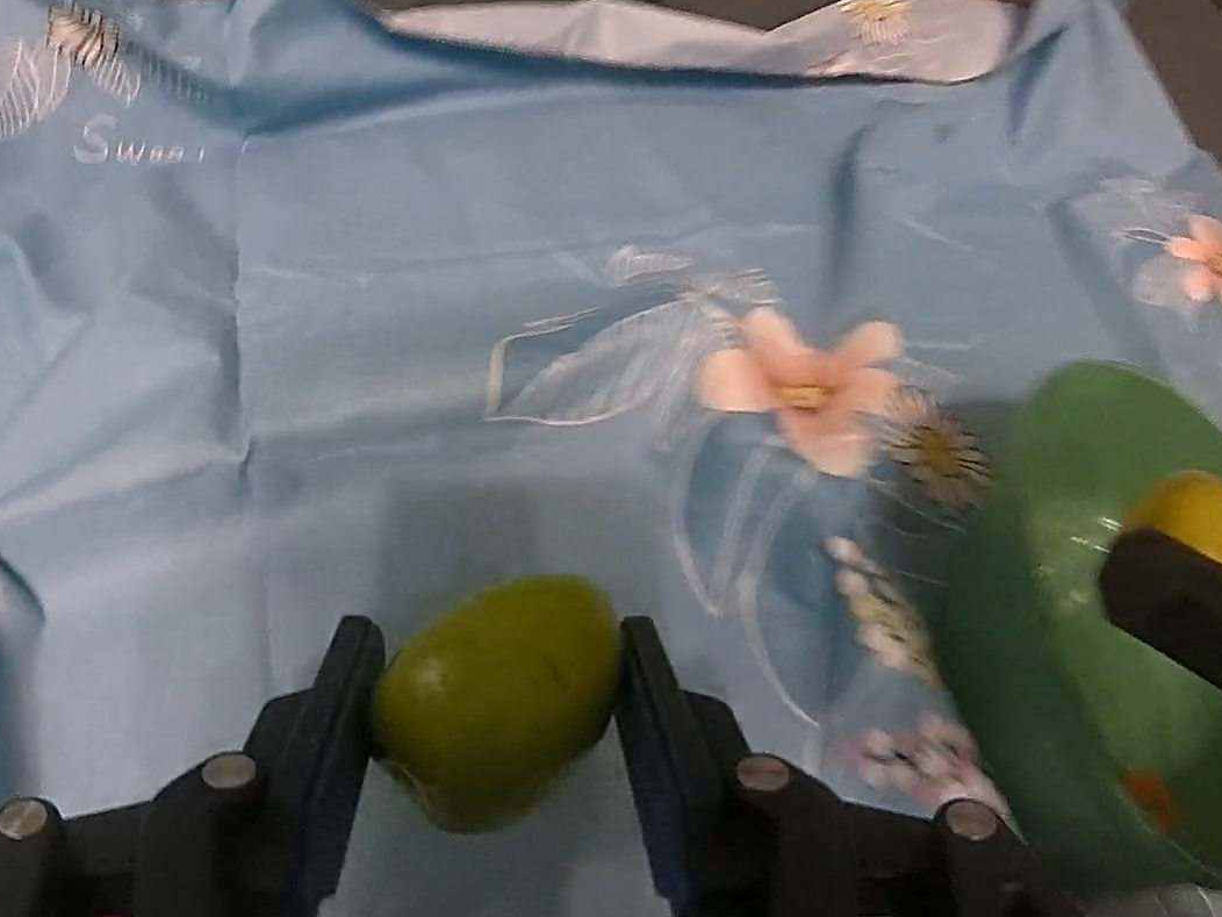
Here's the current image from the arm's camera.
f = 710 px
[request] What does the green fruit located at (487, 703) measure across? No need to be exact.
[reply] 0.03 m
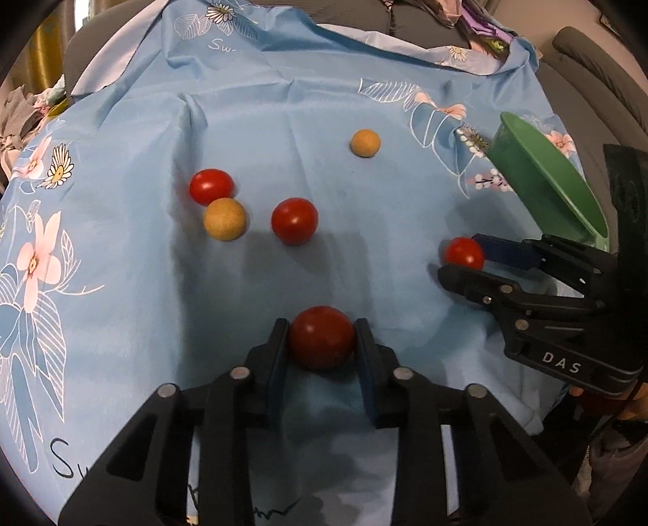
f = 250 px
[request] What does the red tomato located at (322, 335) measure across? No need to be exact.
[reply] 0.03 m
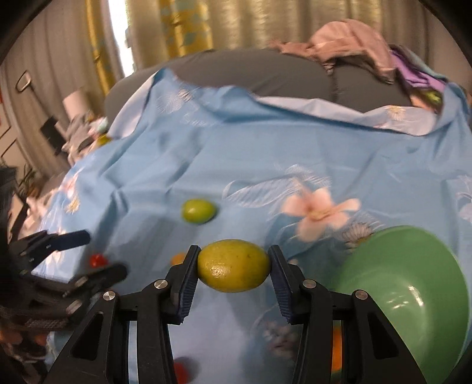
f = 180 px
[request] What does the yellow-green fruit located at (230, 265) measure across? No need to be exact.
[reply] 0.04 m
